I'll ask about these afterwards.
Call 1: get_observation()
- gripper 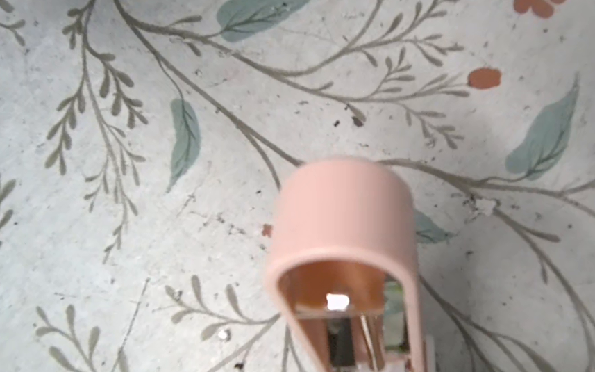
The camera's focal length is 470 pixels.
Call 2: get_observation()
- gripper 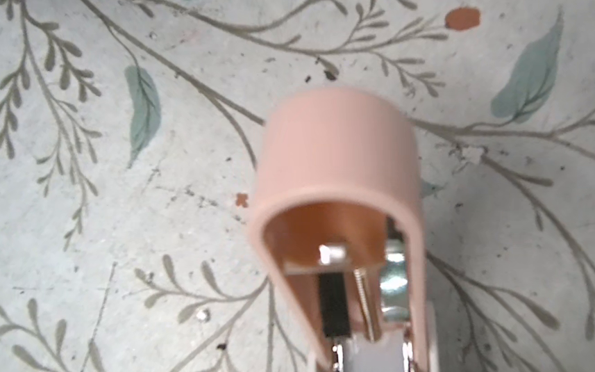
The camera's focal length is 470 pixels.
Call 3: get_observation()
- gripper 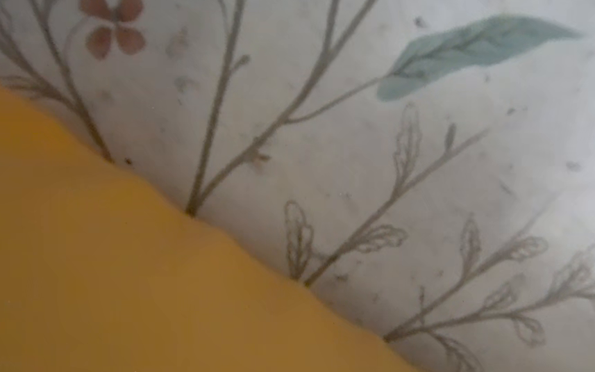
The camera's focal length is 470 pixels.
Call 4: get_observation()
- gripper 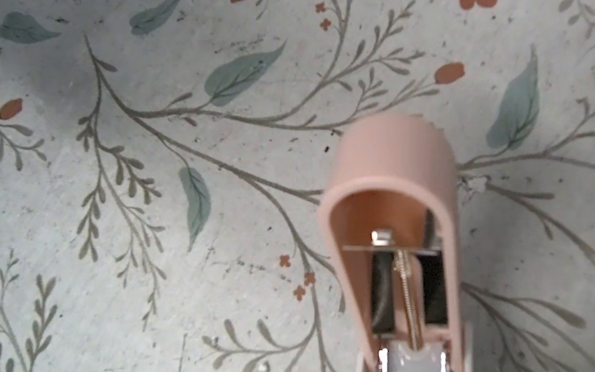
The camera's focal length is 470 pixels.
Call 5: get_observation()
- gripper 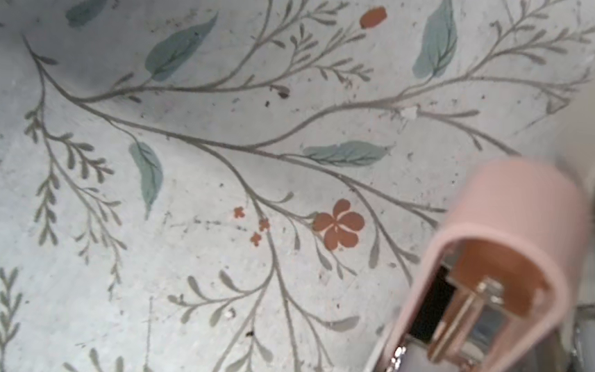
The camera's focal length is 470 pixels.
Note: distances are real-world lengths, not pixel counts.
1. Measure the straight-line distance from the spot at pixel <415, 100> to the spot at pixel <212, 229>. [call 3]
0.043m
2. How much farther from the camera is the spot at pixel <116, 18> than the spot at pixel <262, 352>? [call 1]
0.034m
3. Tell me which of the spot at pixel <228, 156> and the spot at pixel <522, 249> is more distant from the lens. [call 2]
the spot at pixel <228, 156>
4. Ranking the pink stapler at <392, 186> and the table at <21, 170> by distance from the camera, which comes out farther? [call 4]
the table
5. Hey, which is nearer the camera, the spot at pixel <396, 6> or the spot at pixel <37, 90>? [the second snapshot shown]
the spot at pixel <396, 6>
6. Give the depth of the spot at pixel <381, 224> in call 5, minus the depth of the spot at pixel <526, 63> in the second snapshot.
0.022m
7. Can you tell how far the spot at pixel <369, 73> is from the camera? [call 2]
0.128m
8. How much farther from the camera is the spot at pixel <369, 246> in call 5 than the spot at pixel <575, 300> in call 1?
0.027m
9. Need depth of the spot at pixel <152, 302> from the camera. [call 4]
0.160m
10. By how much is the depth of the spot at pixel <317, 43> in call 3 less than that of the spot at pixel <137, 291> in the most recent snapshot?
0.080m
